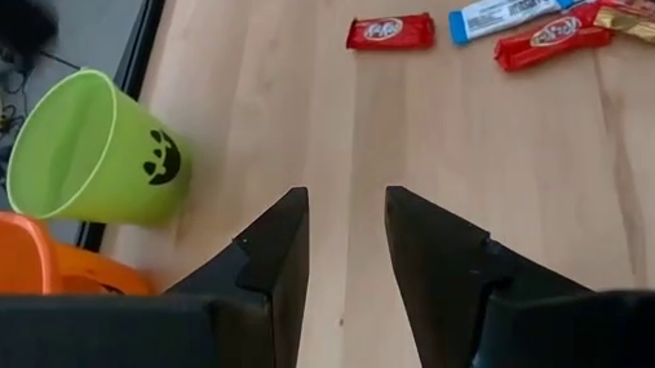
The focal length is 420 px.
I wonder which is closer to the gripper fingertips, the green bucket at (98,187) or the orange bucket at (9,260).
the green bucket
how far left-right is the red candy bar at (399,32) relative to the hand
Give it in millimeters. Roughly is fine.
right 73 mm
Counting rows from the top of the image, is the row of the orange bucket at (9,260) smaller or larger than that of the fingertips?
larger
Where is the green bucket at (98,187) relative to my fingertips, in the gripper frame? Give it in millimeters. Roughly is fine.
left 186 mm; down 103 mm; forward 219 mm
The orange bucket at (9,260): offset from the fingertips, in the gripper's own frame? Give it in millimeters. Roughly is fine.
left 272 mm; down 169 mm; forward 209 mm
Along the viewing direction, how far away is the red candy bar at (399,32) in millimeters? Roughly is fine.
378 mm
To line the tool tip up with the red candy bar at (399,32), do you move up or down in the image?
up
